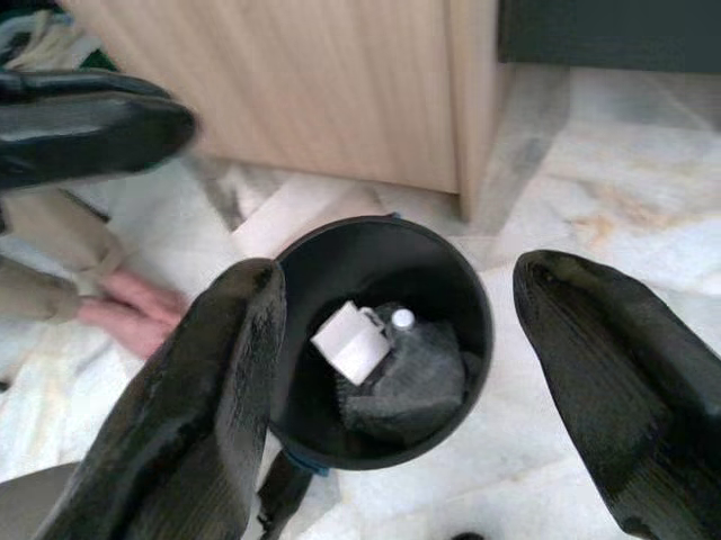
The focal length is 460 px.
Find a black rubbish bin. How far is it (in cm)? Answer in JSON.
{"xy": [381, 338], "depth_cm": 62.8}
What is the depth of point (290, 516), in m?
0.669
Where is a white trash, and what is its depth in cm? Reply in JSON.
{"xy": [350, 342], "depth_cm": 62.6}
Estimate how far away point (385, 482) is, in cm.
70.4
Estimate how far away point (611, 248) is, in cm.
74.9
